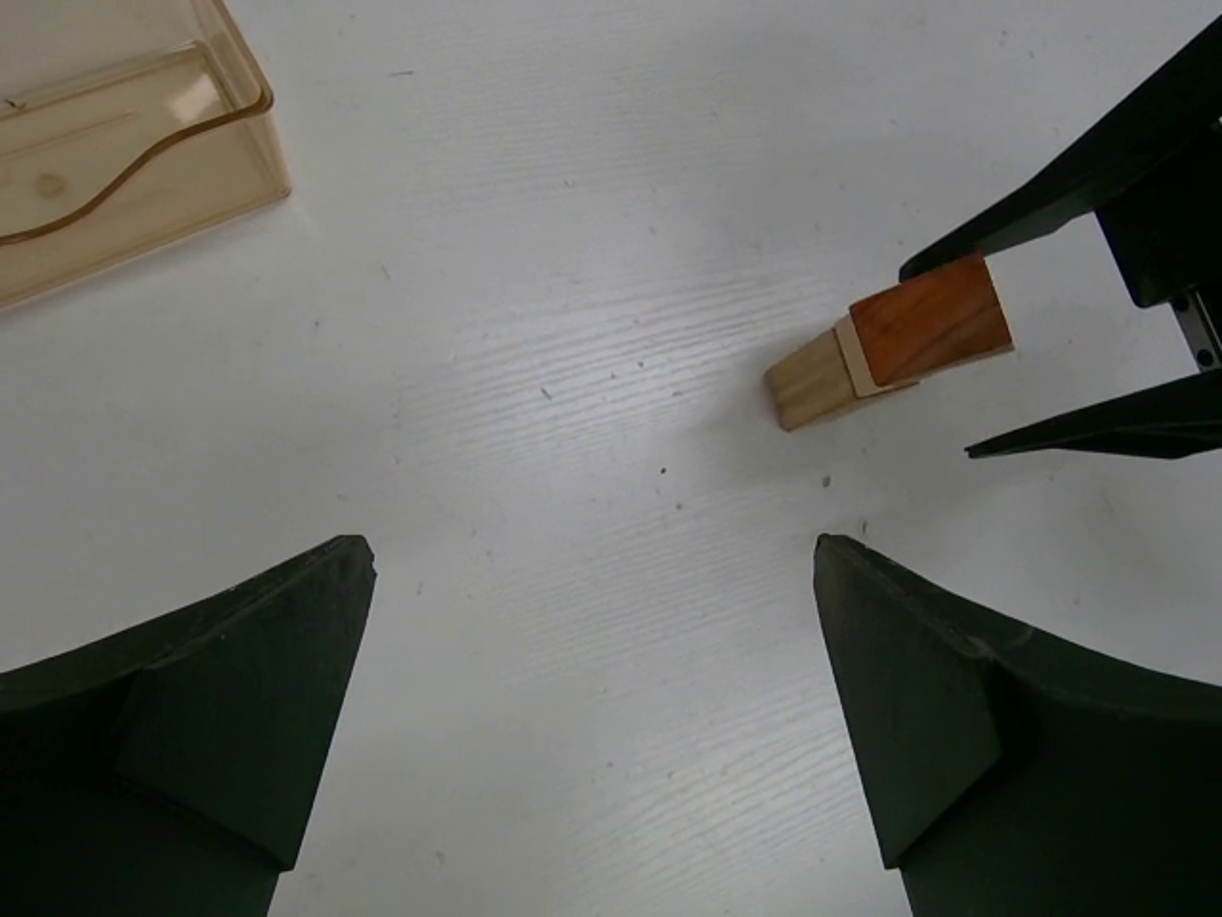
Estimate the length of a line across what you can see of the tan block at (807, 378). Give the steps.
Real size ≈ 3.0 cm
Endpoints: (797, 350), (821, 418)
Size in the image = √((821 - 797)² + (418 - 350)²) = 72 px
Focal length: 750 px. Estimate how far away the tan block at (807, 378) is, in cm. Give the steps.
Depth = focal length · real size / size in the image = 750 · 3.0 / 72 = 31.2 cm
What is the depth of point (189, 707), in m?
0.089
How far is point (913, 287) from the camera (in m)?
0.241
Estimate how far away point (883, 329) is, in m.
0.244
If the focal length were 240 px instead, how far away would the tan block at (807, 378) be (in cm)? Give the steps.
Depth = focal length · real size / size in the image = 240 · 3.0 / 72 = 10.0 cm
